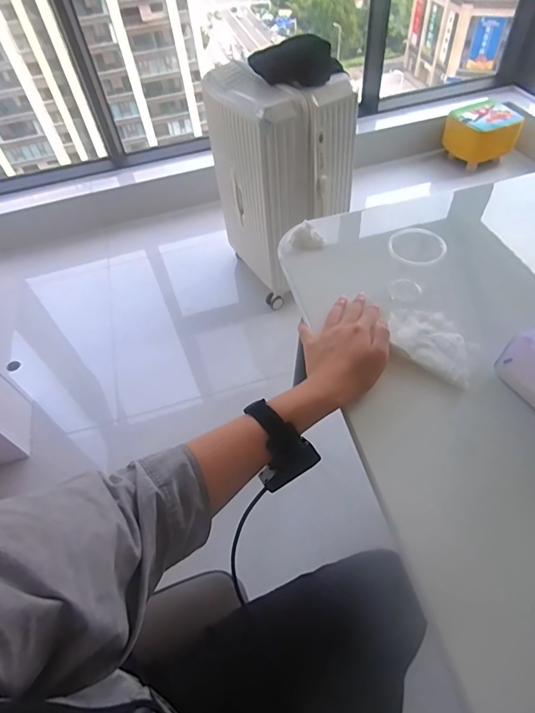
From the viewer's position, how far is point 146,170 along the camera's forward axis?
84.70 inches

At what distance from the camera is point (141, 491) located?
36.0 centimetres

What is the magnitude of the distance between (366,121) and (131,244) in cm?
145.0

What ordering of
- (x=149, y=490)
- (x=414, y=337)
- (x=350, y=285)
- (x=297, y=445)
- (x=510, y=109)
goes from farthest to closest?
1. (x=510, y=109)
2. (x=350, y=285)
3. (x=414, y=337)
4. (x=297, y=445)
5. (x=149, y=490)

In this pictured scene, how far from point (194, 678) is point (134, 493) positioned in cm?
34.1

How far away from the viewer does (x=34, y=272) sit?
7.453 ft

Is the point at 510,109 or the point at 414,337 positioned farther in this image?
the point at 510,109

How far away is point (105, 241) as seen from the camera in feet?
7.664

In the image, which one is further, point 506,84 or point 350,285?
point 506,84

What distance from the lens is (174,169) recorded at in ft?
7.102

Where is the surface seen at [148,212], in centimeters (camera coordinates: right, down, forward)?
(-65.9, -79.3, 230.2)

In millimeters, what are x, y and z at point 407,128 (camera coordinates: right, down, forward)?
(733, -1194, 2186)

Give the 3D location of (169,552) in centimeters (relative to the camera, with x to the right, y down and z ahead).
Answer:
(-8.7, 17.5, 37.1)

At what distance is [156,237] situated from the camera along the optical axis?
2434mm

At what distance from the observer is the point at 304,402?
0.445m

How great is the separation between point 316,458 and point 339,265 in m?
0.331

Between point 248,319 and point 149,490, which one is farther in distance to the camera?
point 248,319

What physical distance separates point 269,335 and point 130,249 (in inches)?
37.39

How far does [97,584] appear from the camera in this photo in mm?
272

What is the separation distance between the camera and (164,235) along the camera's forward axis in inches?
95.84

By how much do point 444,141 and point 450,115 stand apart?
121 mm

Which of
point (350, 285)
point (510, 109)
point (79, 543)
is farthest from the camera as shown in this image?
point (510, 109)

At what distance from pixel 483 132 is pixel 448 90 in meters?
0.399
